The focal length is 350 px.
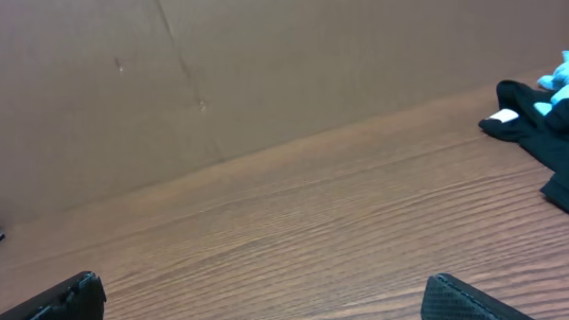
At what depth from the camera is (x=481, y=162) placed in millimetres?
420

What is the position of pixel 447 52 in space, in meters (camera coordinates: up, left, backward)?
(0.177, -0.268, -0.585)

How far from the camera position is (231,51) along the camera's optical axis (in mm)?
552

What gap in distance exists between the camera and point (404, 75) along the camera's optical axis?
597mm

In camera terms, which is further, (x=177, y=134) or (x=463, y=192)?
(x=177, y=134)

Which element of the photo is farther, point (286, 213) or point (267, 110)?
point (267, 110)

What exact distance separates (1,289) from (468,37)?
81.8cm

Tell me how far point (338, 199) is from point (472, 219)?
0.147 meters

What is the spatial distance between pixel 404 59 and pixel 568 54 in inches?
8.72

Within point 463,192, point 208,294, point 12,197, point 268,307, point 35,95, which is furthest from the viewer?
point 12,197

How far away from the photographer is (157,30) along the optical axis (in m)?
0.526

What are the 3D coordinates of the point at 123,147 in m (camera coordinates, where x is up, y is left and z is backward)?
(0.022, 0.294, -0.608)

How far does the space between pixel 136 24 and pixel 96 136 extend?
210 mm

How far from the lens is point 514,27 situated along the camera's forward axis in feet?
1.891

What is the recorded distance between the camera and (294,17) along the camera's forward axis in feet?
1.765

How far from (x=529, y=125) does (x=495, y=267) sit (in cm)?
23.2

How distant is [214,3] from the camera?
0.518 m

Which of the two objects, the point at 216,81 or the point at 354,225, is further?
the point at 216,81

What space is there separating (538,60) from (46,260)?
34.17 inches

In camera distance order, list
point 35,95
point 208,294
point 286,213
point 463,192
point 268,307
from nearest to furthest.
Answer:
point 268,307 < point 208,294 < point 463,192 < point 286,213 < point 35,95

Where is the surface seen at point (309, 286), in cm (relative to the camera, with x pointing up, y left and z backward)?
(-12.0, -2.4, -32.5)

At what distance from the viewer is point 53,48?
0.521m

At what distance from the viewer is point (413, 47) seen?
1.891ft
